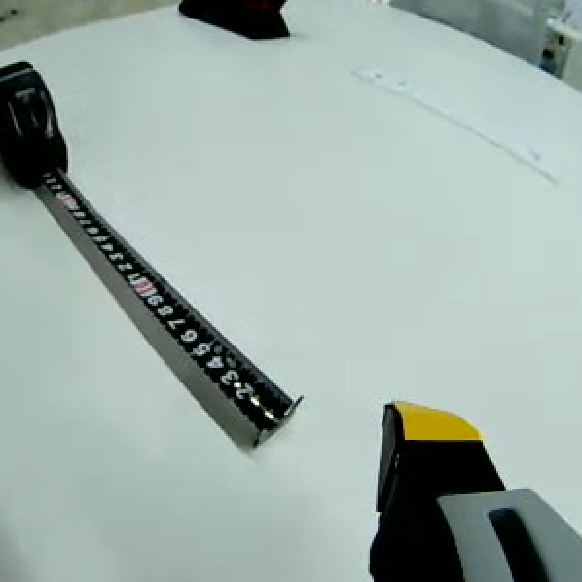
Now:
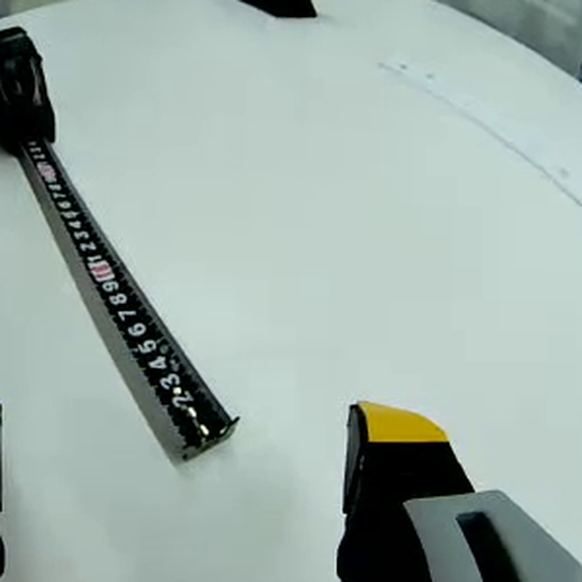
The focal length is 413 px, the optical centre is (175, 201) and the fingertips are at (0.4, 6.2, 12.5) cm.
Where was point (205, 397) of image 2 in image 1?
[264, 385]
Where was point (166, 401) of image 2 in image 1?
[230, 395]
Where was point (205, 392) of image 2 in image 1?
[264, 381]
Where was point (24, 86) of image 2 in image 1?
[39, 119]
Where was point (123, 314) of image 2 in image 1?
[173, 323]
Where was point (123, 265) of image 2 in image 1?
[163, 280]
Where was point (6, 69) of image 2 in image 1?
[19, 102]
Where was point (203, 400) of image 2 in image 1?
[263, 388]
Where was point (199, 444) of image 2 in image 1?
[270, 427]
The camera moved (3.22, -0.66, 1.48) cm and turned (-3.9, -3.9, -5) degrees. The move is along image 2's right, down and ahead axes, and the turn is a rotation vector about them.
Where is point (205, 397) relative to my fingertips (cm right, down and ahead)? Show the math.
Same point in image 1: (264, 385)
Lens distortion: noticeable, but triangulation still works here
Without the rotation = (264, 385) rotated by (3.9, 3.9, 5) degrees = (276, 363)
Parallax in x = 276 − 205 = 71 px
Pixels from centre = 276 − 175 = 101 px
Depth = (focal length × move right − pixels from centre × move ahead) ÷ parallax = (413 × 3.22 − 101 × 1.48) ÷ 71 = (1329.86 − 149.48) ÷ 71 = 1180.38 ÷ 71 = 16.6 cm
Right of the camera ≈ 1.3 cm
Down from the camera ≈ 8.5 cm
Offset = (right, down, depth) − fingertips = (1.3, 8.5, 16.6) − (0.4, 6.2, 12.5) = (0.9, 2.3, 4.1) cm
Between the fingers? no
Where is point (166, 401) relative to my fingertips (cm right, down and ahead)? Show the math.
Same point in image 1: (230, 395)
Lens distortion: noticeable, but triangulation still works here
Without the rotation = (230, 395) rotated by (3.9, 3.9, 5) degrees = (241, 369)
Parallax in x = 241 − 166 = 75 px
Pixels from centre = 241 − 175 = 66 px
Depth = (focal length × move right − pixels from centre × move ahead) ÷ parallax = (413 × 3.22 − 66 × 1.48) ÷ 75 = (1329.86 − 97.68) ÷ 75 = 1232.18 ÷ 75 = 16.4 cm
Right of the camera ≈ -0.4 cm
Down from the camera ≈ 8.7 cm
Offset = (right, down, depth) − fingertips = (-0.4, 8.7, 16.4) − (0.4, 6.2, 12.5) = (-0.8, 2.5, 3.9) cm
Between the fingers? no
